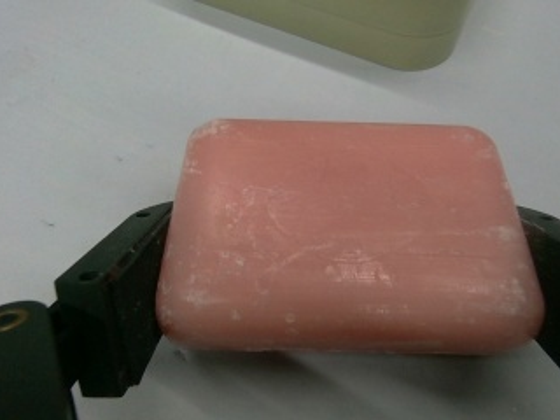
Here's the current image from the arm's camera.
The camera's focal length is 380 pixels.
The soap bar at [349, 238] and point [399, 280] are 1 centimetre apart.
Out of the soap bar at [349, 238] and the dish at [356, 28], closest to the camera is the soap bar.
The distance from point [531, 154] to point [364, 58] is 7 centimetres.
From the lens, point [205, 165] is about 8 centimetres away.
The actual distance between the dish at [356, 28] and point [217, 88] is close to 5 centimetres.
